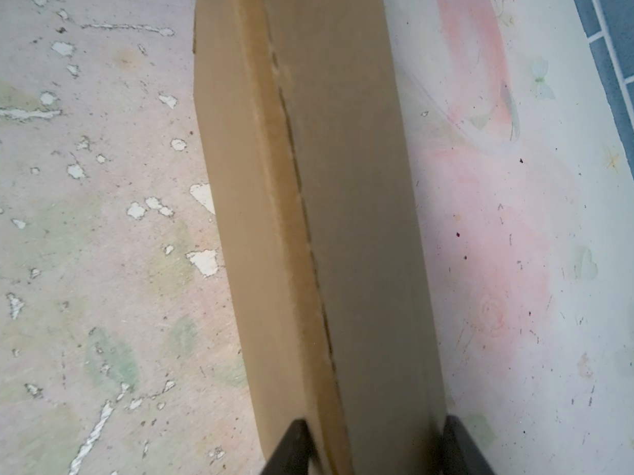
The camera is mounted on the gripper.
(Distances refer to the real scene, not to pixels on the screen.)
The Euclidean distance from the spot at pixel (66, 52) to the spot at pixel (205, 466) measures 0.215 meters.
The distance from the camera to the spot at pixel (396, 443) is 0.073 meters.
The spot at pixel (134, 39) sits 0.207 meters from the camera.
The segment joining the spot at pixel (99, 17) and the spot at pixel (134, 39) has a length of 0.017 meters.
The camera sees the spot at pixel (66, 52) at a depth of 0.196 meters.
